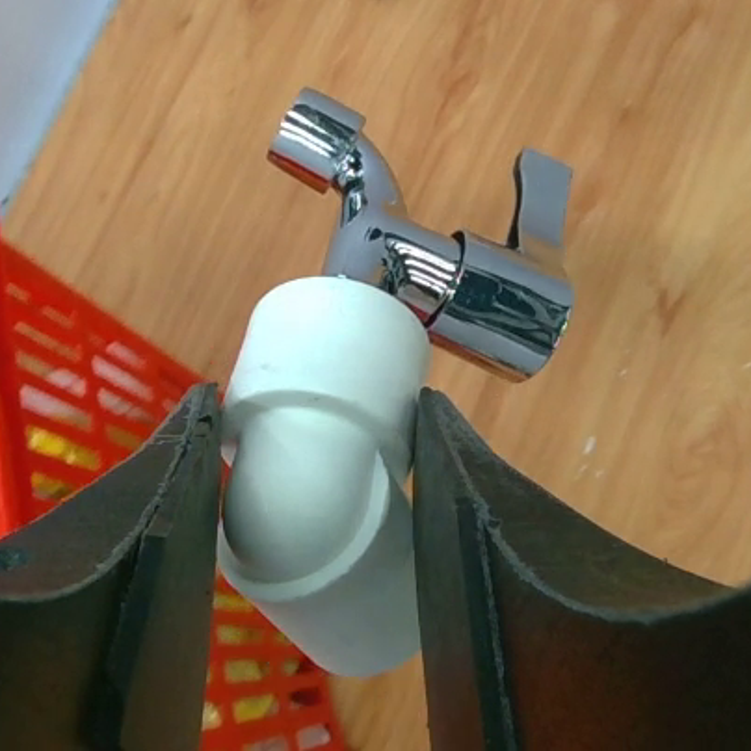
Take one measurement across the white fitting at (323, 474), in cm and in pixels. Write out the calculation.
Real size ≈ 6.9 cm
Edges: (316, 663), (331, 277)
Size in pixels = √((331 − 316)² + (663 − 277)²) = 386 px
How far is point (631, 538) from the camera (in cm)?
35.8
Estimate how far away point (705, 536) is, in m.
0.34
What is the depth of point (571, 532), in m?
0.09
